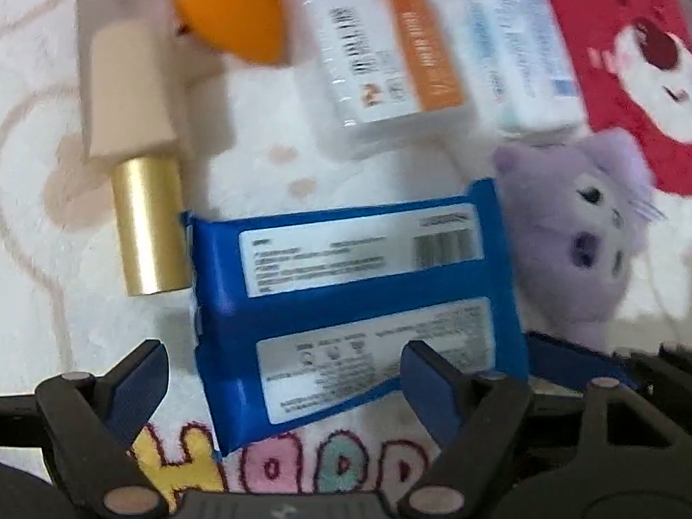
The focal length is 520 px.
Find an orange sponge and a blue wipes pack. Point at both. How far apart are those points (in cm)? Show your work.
Orange sponge: at (231, 1), depth ≈ 16.2 cm
Blue wipes pack: at (346, 300), depth ≈ 16.1 cm
Gap in the image plane ≈ 10.5 cm
Depth gap = 16.2 - 16.1 = 0.1 cm
Straight-line distance = sqrt(gap in the image plane^2 + depth gap^2) = sqrt(10.5^2 + 0.1^2) = 10.5 cm
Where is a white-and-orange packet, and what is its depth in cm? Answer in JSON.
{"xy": [373, 37], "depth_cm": 16.0}
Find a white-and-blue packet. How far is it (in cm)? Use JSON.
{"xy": [519, 49], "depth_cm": 19.2}
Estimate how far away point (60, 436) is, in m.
0.07
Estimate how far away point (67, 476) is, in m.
0.07
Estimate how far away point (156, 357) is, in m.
0.12
